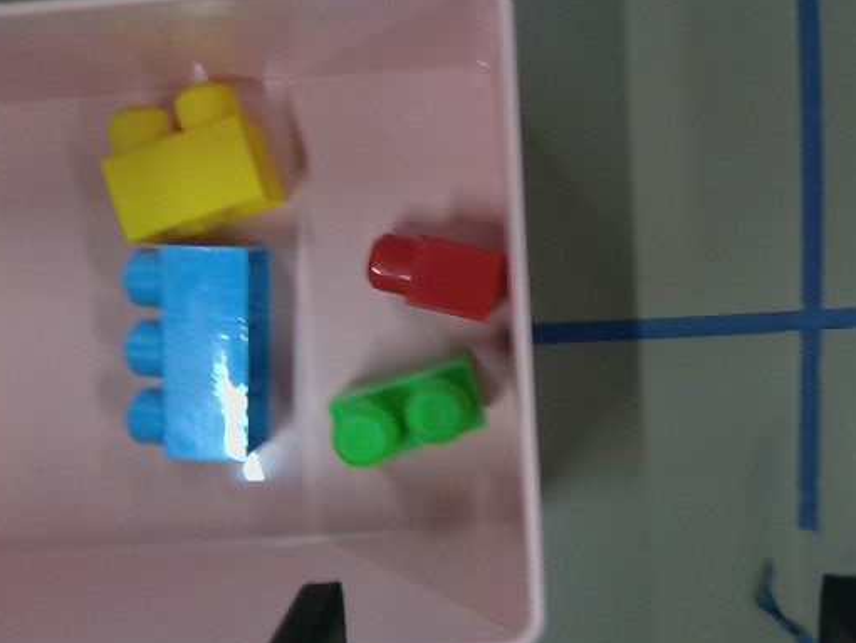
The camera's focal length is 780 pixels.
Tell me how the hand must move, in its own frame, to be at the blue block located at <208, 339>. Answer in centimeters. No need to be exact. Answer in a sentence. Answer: Using the gripper's own axes, the move from the fingertips to the blue block located at <208, 339> is 15 cm to the left, 3 cm up and 18 cm forward.
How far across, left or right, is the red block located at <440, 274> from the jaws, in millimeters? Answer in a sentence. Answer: The TCP must translate sideways to align with the red block located at <440, 274>, by 47 mm to the left.
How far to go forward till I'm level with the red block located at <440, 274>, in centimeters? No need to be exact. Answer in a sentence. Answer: The axial distance from the jaws to the red block located at <440, 274> is 18 cm.
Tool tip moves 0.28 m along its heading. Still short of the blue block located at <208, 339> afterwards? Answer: no
